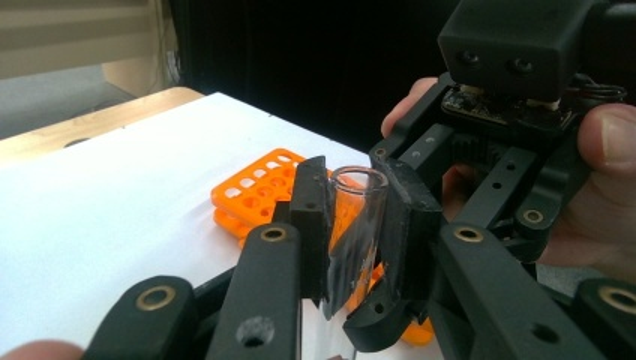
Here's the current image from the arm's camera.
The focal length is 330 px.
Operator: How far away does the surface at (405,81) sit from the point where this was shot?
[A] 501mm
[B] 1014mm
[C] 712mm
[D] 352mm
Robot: B
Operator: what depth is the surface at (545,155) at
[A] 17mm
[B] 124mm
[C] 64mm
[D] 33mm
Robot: B
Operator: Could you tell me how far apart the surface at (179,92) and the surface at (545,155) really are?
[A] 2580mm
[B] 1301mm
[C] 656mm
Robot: C
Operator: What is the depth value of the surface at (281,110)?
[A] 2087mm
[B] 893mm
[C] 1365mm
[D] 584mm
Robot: C
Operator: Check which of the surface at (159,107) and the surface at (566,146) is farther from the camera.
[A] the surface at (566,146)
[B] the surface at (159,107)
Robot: B
